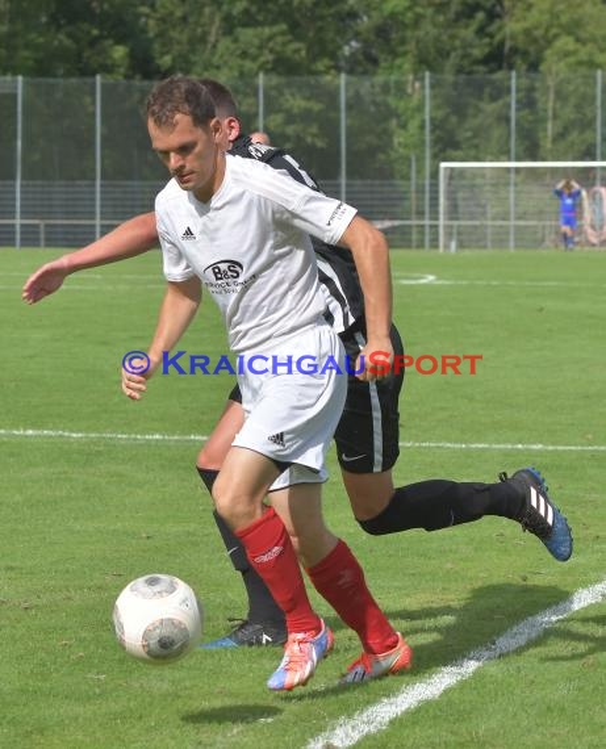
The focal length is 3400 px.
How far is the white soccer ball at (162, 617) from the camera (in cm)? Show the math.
Endpoints: (112, 617), (201, 617)
True span ≈ 28.6 cm
Span in the image = 201 - 112 = 89 px
Depth = focal length × true span / span in the image = 3400 × 28.6 / 89 = 1092.6 cm
